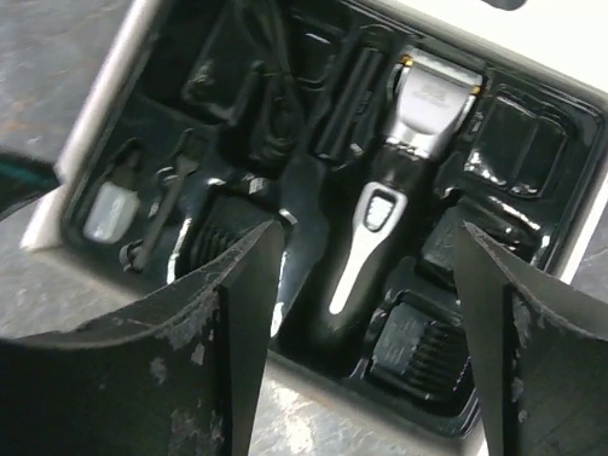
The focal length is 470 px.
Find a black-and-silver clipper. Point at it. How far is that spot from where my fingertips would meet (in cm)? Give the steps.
Where the fingertips would meet: pixel (367, 233), depth ≈ 14.9 cm
Black-and-silver clipper: pixel (436, 92), depth ≈ 26.5 cm
Ahead = object depth - fingertip depth = 26.5 - 14.9 = 11.6 cm
Right of the fingertips ≈ 3.7 cm
Down from the fingertips ≈ -6.2 cm
Total distance = √(ahead² + right² + down²) = √(11.6² + 3.7² + (-6.2)²) = 13.7 cm
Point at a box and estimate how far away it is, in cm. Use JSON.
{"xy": [578, 44], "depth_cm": 24.1}
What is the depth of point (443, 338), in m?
0.249
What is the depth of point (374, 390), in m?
0.248
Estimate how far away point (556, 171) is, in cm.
25.2
